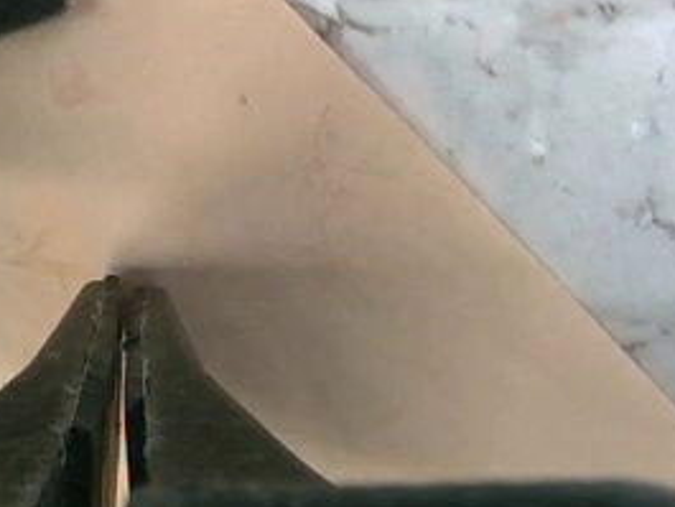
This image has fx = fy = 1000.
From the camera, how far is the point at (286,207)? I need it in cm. Estimated at 14.0 cm.
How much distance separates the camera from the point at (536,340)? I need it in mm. Its depth is about 143 mm.
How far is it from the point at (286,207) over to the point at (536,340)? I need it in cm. Just about 3.8 cm.
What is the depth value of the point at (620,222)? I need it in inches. It's about 5.3 in away.
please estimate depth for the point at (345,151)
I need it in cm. I'd say 13.4 cm.
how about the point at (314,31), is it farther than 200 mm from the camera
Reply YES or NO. NO
